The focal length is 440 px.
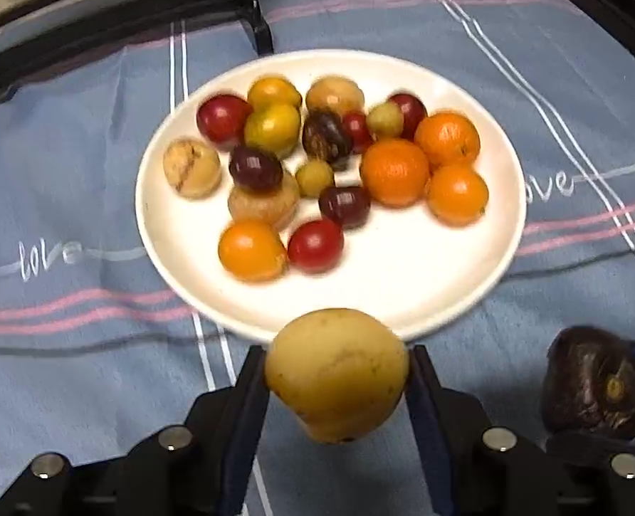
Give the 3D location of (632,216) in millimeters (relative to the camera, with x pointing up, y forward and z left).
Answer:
(31, 279, -248)

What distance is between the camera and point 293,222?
0.282 meters

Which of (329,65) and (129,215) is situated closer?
(129,215)

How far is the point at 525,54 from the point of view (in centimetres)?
37.8

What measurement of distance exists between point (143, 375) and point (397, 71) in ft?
0.962

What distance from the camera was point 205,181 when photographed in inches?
10.92

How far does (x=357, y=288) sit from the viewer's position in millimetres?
256

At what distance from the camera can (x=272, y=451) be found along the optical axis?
21.3 centimetres

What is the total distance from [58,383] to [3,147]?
0.266 metres

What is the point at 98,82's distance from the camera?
0.382 metres

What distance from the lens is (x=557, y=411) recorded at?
0.385 feet

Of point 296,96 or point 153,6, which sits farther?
point 153,6

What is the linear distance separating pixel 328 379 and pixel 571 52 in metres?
0.472

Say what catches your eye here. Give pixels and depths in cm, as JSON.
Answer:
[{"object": "white plate", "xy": [406, 291], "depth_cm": 25.4}, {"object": "yellow fruit", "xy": [336, 373], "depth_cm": 10.2}]

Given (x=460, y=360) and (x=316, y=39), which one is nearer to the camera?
(x=460, y=360)

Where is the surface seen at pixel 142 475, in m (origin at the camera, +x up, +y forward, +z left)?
(-0.040, 0.068, 0.032)

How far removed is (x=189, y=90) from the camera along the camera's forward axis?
0.373 m

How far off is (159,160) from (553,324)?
0.924 feet
